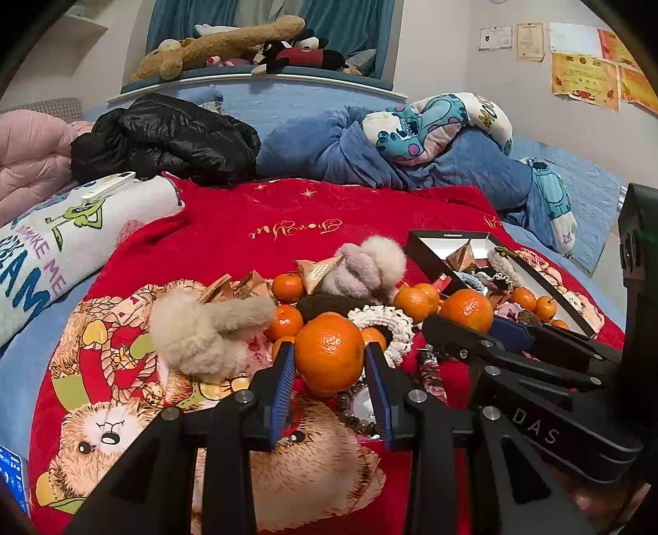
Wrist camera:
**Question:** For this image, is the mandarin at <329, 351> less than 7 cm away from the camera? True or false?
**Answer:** false

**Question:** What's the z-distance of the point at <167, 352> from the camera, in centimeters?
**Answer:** About 14.8 cm.

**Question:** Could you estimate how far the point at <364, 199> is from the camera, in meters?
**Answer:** The camera is 0.585 m from the point at <364, 199>.

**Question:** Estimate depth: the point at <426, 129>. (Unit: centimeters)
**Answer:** I'd say 64.3 cm.

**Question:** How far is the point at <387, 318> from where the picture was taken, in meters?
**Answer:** About 0.224 m.

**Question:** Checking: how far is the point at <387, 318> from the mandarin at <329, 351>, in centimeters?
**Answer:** Close to 12.6 cm.

